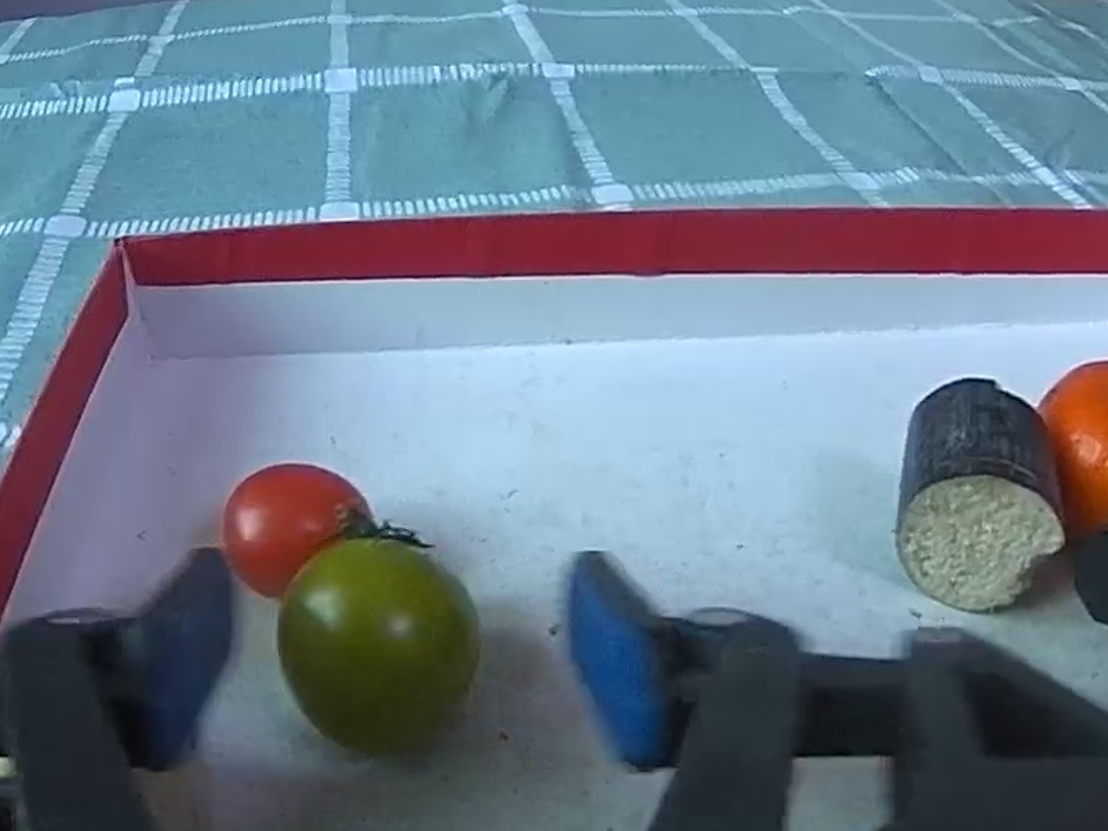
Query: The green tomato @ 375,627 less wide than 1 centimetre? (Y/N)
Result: N
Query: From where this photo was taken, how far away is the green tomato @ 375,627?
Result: Close to 13.9 centimetres.
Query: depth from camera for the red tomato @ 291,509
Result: The red tomato @ 291,509 sits about 18.3 centimetres away.
